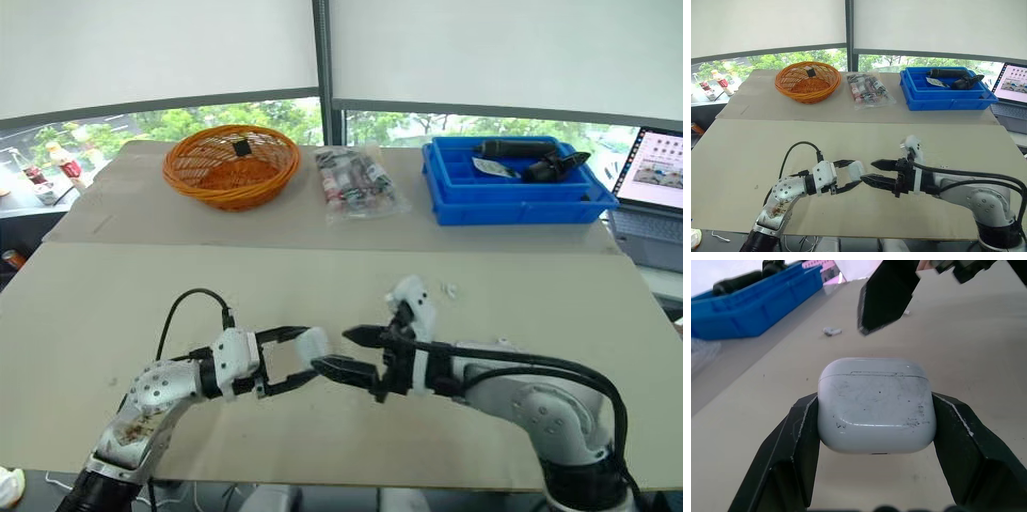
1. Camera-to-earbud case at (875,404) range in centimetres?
Maybe 8.3 cm.
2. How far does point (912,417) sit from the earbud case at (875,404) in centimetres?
I'd say 1.5 cm.
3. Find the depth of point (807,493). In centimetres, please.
Estimated at 6.7 cm.
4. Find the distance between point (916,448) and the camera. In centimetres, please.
I'd say 8.3 cm.
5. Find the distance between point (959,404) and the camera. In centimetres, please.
It's 7.8 cm away.
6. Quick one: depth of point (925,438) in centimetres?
Its depth is about 8.1 cm.
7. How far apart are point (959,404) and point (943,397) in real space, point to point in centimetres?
It comes to 1.2 cm.
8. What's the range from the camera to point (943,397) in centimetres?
Roughly 9.0 cm.
